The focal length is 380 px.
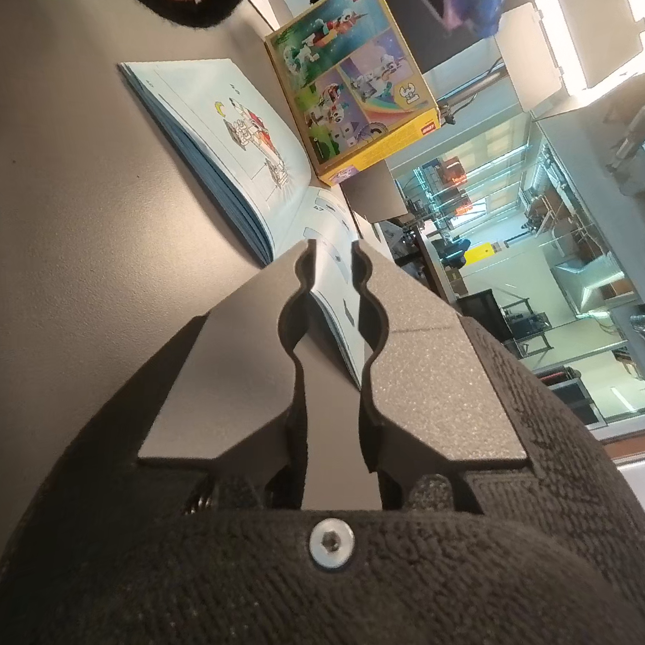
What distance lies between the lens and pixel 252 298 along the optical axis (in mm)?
103

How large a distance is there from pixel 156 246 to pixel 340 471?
0.152m

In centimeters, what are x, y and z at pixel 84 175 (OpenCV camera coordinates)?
(-8.5, -5.4, 13.4)

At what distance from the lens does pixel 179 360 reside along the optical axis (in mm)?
86

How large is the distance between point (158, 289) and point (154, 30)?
7.06 inches

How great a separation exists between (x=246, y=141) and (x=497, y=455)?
237mm

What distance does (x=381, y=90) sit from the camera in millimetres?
374

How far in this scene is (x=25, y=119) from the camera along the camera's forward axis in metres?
0.120

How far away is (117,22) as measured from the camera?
0.183 metres

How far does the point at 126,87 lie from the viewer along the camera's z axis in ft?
0.565

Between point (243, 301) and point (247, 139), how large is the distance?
183mm

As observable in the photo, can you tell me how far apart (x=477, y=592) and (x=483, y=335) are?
0.176 ft

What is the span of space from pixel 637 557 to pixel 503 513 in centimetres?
1.7

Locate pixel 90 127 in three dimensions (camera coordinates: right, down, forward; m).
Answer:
(-0.091, -0.077, 0.144)

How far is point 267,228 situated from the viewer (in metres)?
0.220

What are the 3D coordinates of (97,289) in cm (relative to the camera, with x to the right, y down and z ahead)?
(-7.2, -1.2, 12.5)

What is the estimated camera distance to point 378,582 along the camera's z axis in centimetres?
5.1

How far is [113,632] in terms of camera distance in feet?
0.158
